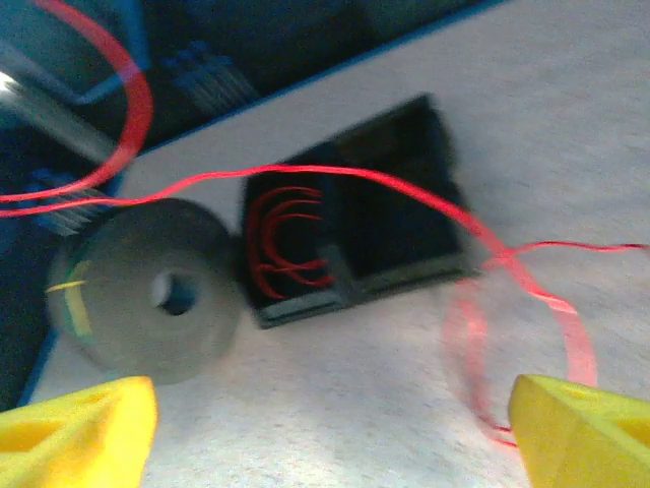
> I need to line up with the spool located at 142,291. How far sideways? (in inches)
7.3in left
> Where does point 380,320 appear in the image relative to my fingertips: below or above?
above
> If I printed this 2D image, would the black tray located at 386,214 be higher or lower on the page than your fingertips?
higher
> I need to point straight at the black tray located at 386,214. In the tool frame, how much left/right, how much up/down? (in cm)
6.3cm right and 8.9cm down
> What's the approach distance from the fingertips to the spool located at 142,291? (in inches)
about 10.5in
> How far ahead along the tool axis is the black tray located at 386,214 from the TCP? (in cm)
about 34.5cm
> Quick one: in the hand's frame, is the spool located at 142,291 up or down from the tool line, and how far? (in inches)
5.5in down
